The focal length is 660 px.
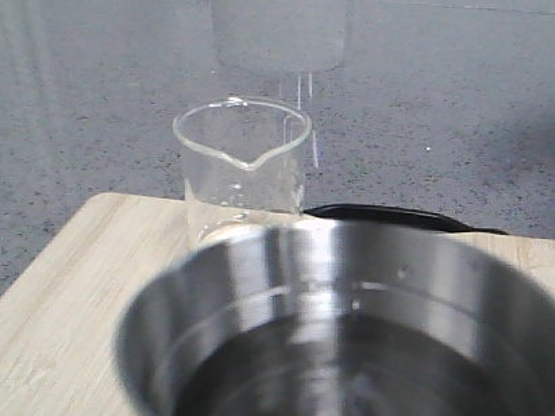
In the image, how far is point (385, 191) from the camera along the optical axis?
1.181 ft

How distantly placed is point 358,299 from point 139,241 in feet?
0.575

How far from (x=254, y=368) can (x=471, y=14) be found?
61.6cm

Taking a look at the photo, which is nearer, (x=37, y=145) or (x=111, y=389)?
(x=111, y=389)

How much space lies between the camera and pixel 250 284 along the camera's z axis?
129 mm

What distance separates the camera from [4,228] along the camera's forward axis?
12.96 inches

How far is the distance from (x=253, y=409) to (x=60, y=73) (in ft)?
1.421

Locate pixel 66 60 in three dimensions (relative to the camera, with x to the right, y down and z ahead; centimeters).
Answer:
(-15.9, -11.2, 53.0)

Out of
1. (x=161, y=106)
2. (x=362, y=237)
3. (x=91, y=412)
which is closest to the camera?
(x=362, y=237)

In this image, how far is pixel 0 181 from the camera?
368mm

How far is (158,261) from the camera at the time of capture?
10.89 inches

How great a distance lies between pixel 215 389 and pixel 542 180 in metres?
0.302

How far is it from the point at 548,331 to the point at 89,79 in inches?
17.58

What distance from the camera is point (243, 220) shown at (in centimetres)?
24.0

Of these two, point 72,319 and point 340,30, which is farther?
point 340,30

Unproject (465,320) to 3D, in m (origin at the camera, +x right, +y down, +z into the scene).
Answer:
(0.036, 0.021, 0.124)

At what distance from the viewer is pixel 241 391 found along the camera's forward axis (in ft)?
0.404

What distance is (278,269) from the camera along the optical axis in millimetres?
131

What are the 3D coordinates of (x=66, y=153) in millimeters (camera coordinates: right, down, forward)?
(-120, -31, 398)

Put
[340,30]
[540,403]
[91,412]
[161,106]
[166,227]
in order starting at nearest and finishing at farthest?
[540,403], [91,412], [166,227], [161,106], [340,30]

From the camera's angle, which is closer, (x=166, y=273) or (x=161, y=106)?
(x=166, y=273)

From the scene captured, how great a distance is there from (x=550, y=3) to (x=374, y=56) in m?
0.281

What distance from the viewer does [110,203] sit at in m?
0.315
